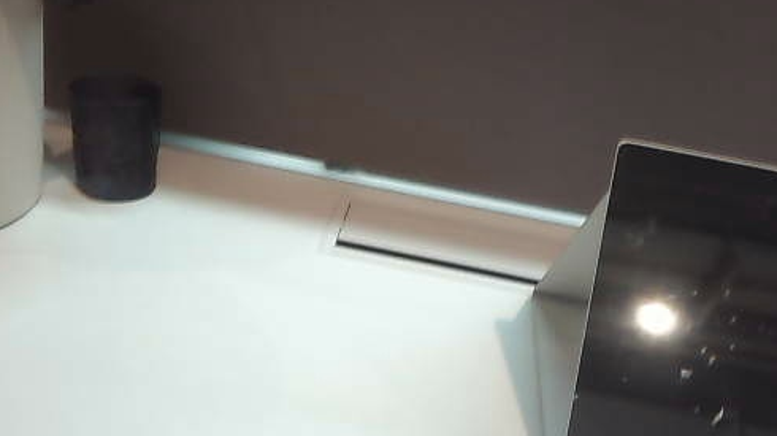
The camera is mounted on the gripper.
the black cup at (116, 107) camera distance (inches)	24.4
